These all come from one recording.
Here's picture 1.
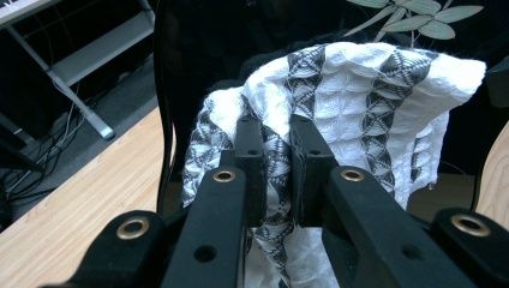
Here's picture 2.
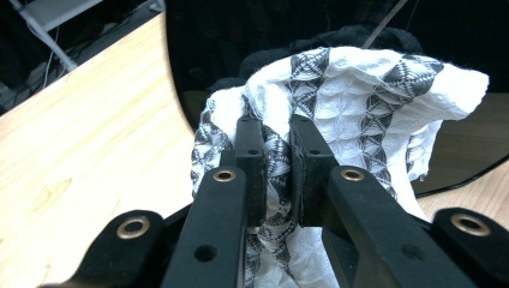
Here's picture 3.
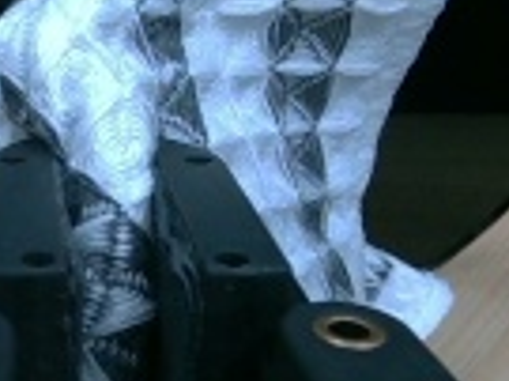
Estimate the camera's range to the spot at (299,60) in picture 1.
~4.1 inches
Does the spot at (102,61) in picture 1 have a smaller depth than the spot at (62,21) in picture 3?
no
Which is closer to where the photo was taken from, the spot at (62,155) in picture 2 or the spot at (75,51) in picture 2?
the spot at (62,155) in picture 2
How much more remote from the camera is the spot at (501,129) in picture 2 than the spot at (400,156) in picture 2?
~3.0 inches
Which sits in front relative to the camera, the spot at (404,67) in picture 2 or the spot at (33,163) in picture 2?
the spot at (404,67) in picture 2
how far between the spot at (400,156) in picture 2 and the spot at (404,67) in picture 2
~1.7 inches
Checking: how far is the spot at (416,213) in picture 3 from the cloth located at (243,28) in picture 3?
~6.3 inches
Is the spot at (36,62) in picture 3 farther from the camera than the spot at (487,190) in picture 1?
no
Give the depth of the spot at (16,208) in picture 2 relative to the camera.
~9.1 inches
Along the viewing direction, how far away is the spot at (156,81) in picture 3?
~4.6 inches
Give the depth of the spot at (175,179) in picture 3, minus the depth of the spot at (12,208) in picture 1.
-48.5 inches
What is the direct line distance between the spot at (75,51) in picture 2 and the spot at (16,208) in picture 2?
~75.6 inches
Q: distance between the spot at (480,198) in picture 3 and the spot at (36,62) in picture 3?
~7.7 inches
